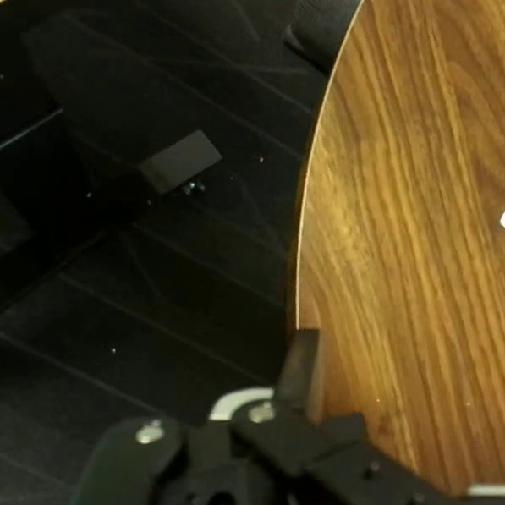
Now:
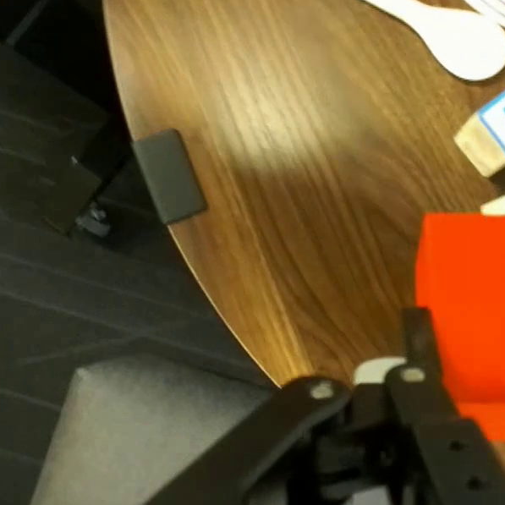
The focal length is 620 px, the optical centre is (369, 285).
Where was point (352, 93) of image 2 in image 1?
out of view
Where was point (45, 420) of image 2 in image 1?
out of view
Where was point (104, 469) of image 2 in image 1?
out of view
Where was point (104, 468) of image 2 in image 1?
out of view
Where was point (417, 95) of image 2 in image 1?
out of view
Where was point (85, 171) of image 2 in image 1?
out of view
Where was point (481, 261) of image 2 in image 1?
out of view
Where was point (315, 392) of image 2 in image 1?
on the gripper
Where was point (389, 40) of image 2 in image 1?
out of view
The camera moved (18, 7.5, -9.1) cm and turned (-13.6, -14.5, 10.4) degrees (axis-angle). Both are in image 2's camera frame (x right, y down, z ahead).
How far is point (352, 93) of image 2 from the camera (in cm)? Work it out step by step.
In image 1: out of view, so can't triangulate
Estimated depth ≈ 36.1 cm
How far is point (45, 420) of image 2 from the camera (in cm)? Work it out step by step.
In image 1: out of view, so can't triangulate
Estimated depth ≈ 138.2 cm
